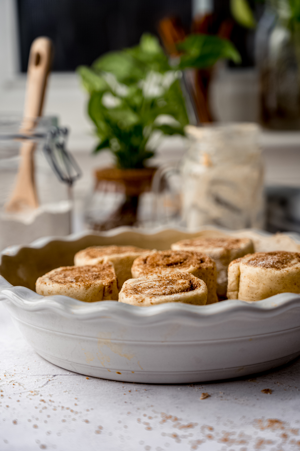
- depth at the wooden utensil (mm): 786
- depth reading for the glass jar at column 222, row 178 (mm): 817
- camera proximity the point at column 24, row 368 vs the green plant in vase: point at column 24, row 368
